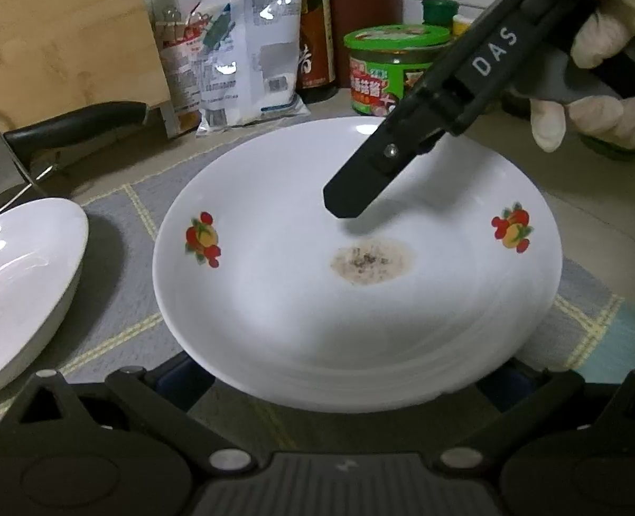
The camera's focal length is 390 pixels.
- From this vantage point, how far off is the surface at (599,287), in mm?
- ~177 millimetres.
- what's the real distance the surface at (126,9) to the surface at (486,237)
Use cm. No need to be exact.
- ~35 centimetres.
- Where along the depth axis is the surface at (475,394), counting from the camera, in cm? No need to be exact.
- ~15 centimetres.
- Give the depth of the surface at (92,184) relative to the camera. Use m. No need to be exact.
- ~0.32 metres.
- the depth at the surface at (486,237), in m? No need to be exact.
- ~0.17 metres.
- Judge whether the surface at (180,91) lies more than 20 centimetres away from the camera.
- Yes.
